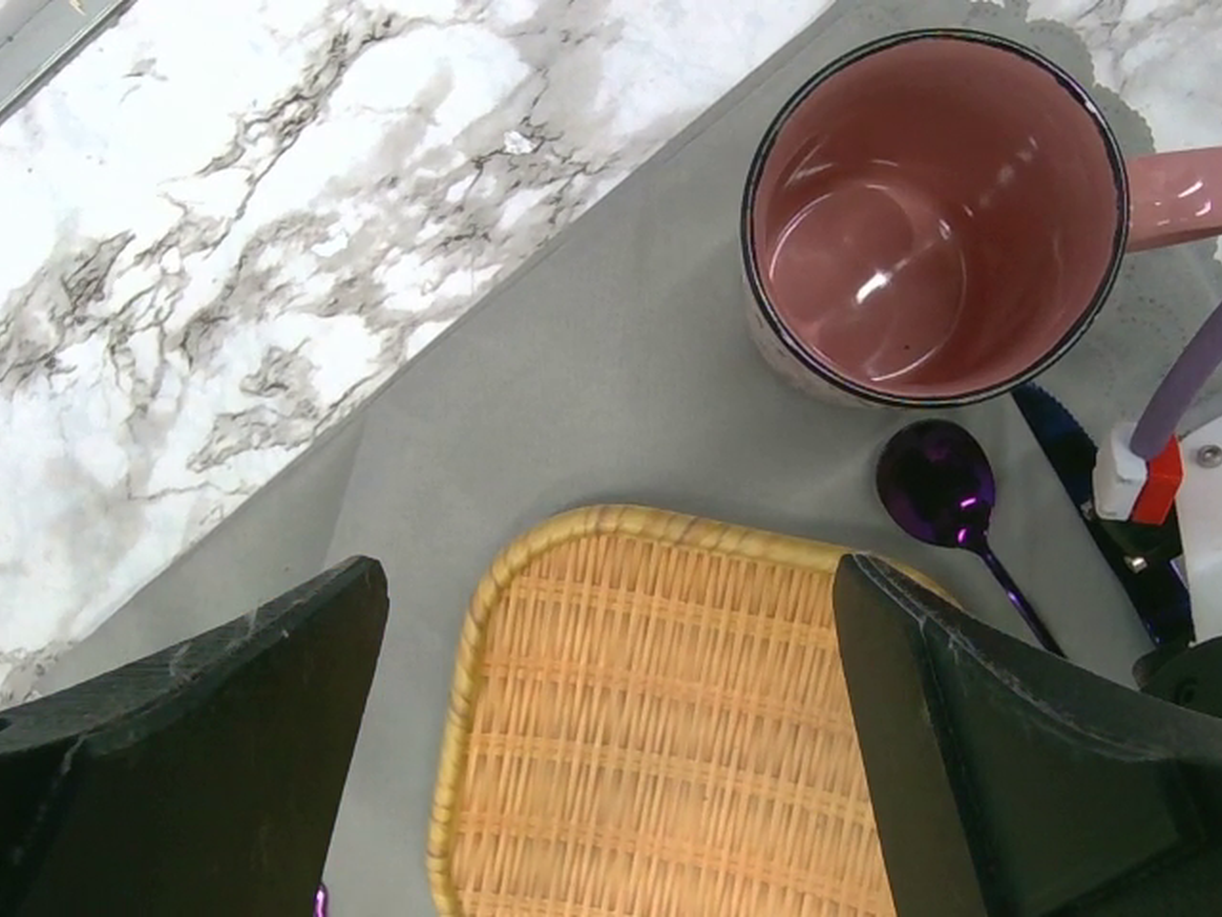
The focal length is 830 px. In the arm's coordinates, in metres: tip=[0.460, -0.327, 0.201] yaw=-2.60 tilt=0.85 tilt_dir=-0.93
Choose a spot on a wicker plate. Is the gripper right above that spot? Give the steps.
Wicker plate: pixel (653, 793)
Where the gripper would land: (675, 509)
Offset right in the image ≈ -0.010 m
Offset up in the image ≈ -0.113 m
Image right, in the arm's axes = (cos(yaw), sin(yaw)) = (cos(-2.60), sin(-2.60)) = (-0.857, -0.516)
Image up, in the arm's axes = (-sin(yaw), cos(yaw)) = (0.516, -0.857)
Move = offset right · image right + offset up · image up = -0.010 · (-0.857, -0.516) + (-0.113) · (0.516, -0.857) = (-0.050, 0.102) m
New position = tip + move = (0.460, -0.327) + (-0.050, 0.102) = (0.410, -0.225) m
Length of the move = √((-0.050)² + 0.102²) = 0.114 m
Lined up (within 0.02 m)? 0.114 ≥ 0.02, so no
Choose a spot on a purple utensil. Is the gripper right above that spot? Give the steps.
Purple utensil: pixel (934, 472)
Where the gripper would land: (675, 509)
Offset right in the image ≈ 0.090 m
Offset up in the image ≈ 0.014 m
Image right, in the arm's axes = (cos(yaw), sin(yaw)) = (cos(-2.60), sin(-2.60)) = (-0.857, -0.516)
Image up, in the arm's axes = (-sin(yaw), cos(yaw)) = (0.516, -0.857)
Move = offset right · image right + offset up · image up = 0.090 · (-0.857, -0.516) + 0.014 · (0.516, -0.857) = (-0.070, -0.058) m
New position = tip + move = (0.460, -0.327) + (-0.070, -0.058) = (0.390, -0.385) m
Length of the move = √((-0.070)² + (-0.058)²) = 0.091 m
Lined up (within 0.02 m)? 0.091 ≥ 0.02, so no
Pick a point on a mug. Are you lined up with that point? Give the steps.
Mug: pixel (940, 199)
Where the gripper would land: (675, 509)
Offset right in the image ≈ 0.092 m
Offset up in the image ≈ 0.108 m
Image right, in the arm's axes = (cos(yaw), sin(yaw)) = (cos(-2.60), sin(-2.60)) = (-0.857, -0.516)
Image up, in the arm's axes = (-sin(yaw), cos(yaw)) = (0.516, -0.857)
Move = offset right · image right + offset up · image up = 0.092 · (-0.857, -0.516) + 0.108 · (0.516, -0.857) = (-0.023, -0.140) m
New position = tip + move = (0.460, -0.327) + (-0.023, -0.140) = (0.437, -0.467) m
Length of the move = √((-0.023)² + (-0.140)²) = 0.142 m
Lined up (within 0.02 m)? 0.142 ≥ 0.02, so no
